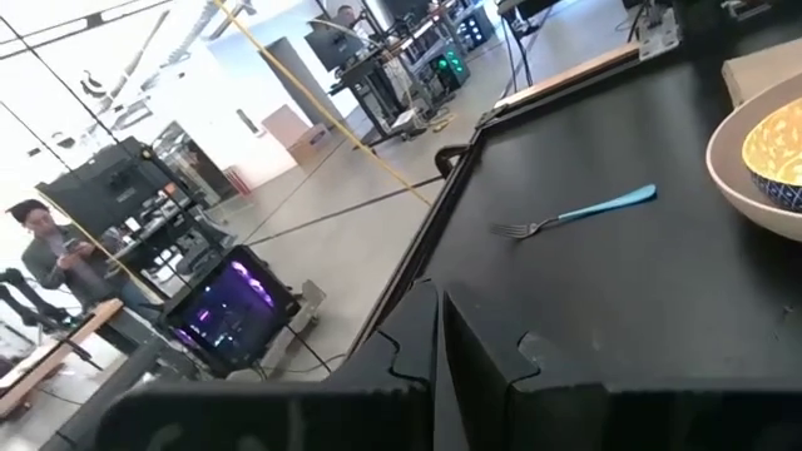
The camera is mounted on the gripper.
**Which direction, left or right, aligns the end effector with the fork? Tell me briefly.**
Hmm, right.

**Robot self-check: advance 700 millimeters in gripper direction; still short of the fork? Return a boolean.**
false

